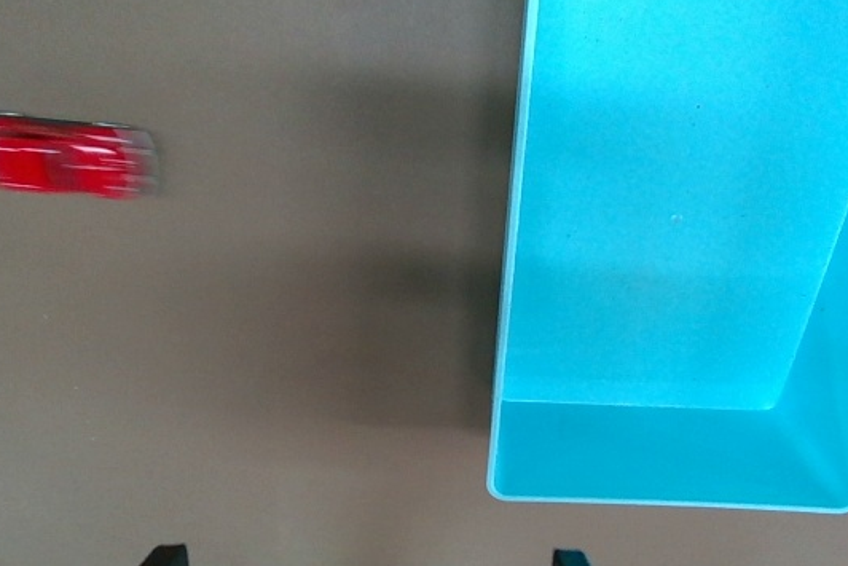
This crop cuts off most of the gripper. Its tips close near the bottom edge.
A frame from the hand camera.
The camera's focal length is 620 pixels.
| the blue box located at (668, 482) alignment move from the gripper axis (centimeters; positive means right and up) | [+18.0, -6.2] |
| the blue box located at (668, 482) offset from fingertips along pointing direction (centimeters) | 23.6 |
